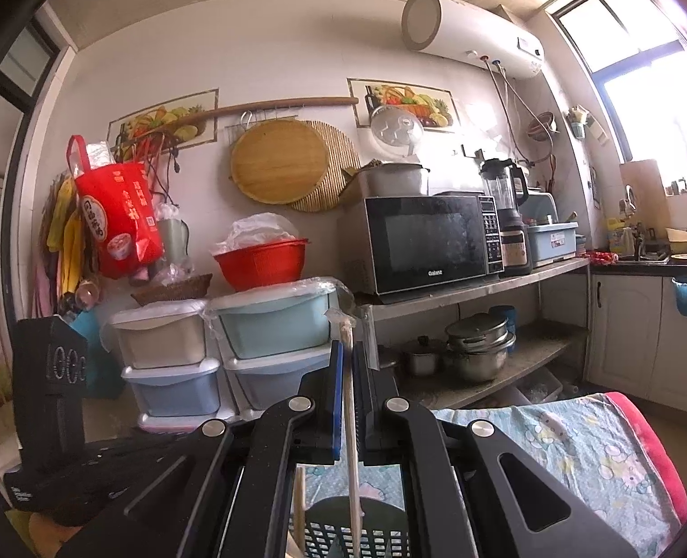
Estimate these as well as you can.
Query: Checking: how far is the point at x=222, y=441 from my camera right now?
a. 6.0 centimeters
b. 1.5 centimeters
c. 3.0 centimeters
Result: a
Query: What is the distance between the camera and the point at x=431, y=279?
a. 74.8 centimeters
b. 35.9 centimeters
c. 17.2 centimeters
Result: a
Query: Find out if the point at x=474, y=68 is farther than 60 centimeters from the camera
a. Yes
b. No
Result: a
